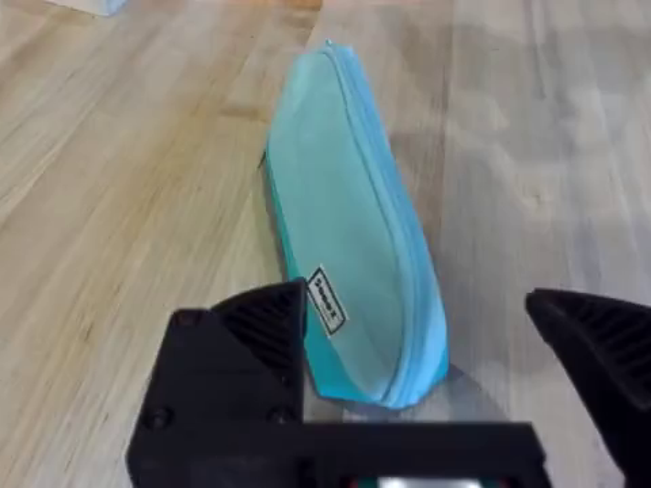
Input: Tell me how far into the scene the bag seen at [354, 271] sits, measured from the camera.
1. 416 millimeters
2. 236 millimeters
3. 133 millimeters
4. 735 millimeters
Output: 2
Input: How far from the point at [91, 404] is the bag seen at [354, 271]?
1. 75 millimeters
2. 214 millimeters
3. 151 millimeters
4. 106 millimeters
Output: 3
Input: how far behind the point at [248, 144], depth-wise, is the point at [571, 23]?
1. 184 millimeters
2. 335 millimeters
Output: 1
